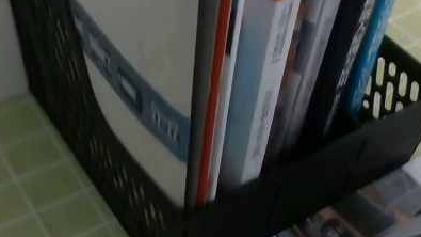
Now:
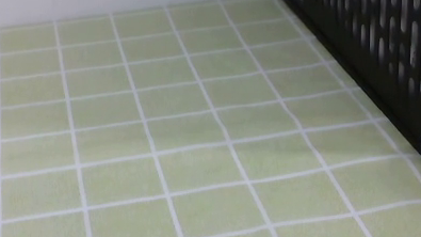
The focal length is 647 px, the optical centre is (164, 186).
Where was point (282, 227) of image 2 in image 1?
out of view
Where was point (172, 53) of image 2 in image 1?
out of view
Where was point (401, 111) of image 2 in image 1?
out of view
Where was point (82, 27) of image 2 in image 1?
out of view
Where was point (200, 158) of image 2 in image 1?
out of view
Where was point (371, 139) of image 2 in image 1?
out of view
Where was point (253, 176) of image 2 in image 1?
out of view
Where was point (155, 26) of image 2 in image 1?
out of view
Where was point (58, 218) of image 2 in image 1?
out of view
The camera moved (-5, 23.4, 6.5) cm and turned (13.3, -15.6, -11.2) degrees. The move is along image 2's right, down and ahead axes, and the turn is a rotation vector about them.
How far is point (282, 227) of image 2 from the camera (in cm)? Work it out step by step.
Match in image 1: out of view, so can't triangulate
Depth ≈ 36.1 cm
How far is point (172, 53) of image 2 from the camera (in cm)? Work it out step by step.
Match in image 1: out of view, so can't triangulate
Depth ≈ 52.6 cm
